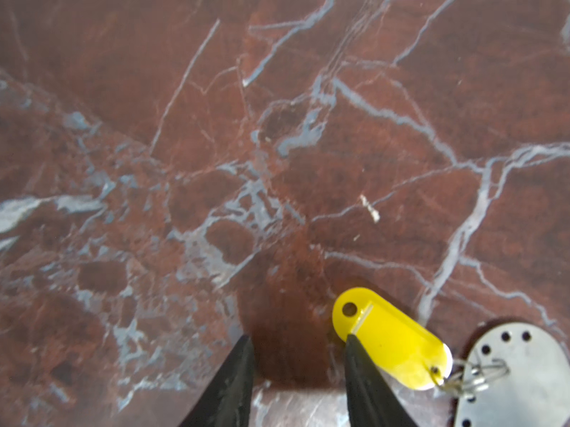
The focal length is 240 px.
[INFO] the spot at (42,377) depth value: 10.4 centimeters
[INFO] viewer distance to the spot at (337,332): 9.7 centimeters
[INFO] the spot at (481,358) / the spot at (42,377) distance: 17.9 centimeters
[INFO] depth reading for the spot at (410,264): 9.6 centimeters
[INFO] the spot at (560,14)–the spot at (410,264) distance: 11.9 centimeters
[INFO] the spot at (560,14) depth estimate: 9.5 centimeters
